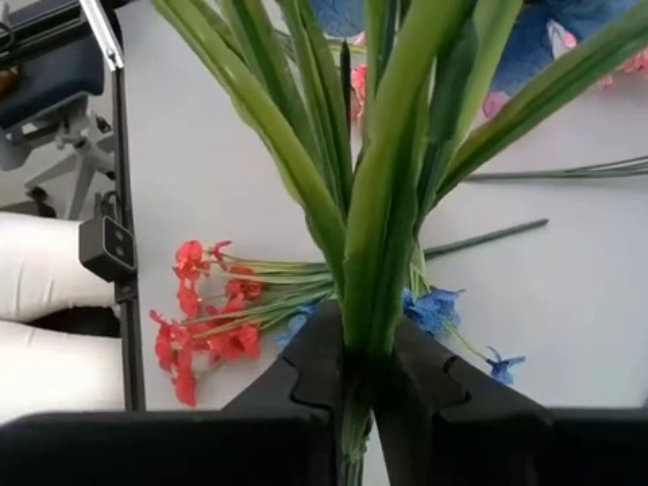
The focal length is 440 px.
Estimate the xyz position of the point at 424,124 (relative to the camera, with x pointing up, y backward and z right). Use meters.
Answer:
(0.020, -0.073, 0.017)

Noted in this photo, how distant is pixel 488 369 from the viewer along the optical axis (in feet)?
1.03

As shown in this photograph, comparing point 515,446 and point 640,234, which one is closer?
point 515,446

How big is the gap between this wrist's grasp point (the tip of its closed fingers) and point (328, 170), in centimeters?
3.9

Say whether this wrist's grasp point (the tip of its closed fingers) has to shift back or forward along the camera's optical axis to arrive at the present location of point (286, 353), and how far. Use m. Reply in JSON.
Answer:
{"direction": "back", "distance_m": 0.034}

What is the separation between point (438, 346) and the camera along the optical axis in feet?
0.26

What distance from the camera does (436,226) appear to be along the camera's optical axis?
37.4 cm

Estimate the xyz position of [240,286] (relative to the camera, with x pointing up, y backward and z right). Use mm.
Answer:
(-36, -356, -68)

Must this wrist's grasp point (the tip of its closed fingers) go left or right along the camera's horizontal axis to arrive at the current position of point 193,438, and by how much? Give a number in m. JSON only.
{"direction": "left", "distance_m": 0.018}

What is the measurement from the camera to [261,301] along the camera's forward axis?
13.70 inches

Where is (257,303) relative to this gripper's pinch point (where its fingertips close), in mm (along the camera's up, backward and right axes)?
(-29, -238, -61)

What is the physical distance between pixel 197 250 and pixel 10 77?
113.3cm

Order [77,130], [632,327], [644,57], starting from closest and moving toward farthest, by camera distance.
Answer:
[632,327] < [644,57] < [77,130]

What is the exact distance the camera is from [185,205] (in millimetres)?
444

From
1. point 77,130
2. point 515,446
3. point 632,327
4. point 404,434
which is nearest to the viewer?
point 515,446

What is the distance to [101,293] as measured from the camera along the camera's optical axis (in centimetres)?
54.7

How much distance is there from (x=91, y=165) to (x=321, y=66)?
1.83 meters

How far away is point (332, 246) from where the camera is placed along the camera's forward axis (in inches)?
3.52

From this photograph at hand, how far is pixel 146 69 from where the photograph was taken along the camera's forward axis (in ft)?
1.87

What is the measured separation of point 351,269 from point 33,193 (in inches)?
85.23

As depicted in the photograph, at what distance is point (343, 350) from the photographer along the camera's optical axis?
82mm

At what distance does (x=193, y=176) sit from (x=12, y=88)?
3.370 ft

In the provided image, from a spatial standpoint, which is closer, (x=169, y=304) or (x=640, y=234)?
(x=640, y=234)

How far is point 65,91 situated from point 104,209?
3.205ft

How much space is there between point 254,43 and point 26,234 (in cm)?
63.5

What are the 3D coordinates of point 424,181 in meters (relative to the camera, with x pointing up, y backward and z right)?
(0.011, -0.079, 0.018)

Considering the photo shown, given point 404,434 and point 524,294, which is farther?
point 524,294
